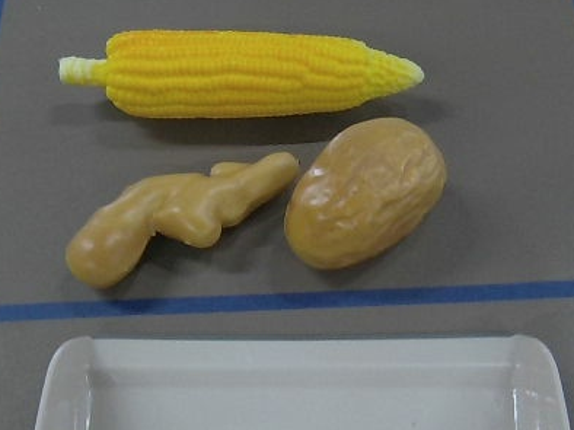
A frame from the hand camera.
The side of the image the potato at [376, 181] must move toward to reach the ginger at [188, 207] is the left.
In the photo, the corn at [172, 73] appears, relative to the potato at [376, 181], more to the left.
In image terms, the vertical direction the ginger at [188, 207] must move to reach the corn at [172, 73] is up.
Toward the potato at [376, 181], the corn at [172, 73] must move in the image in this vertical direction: down.
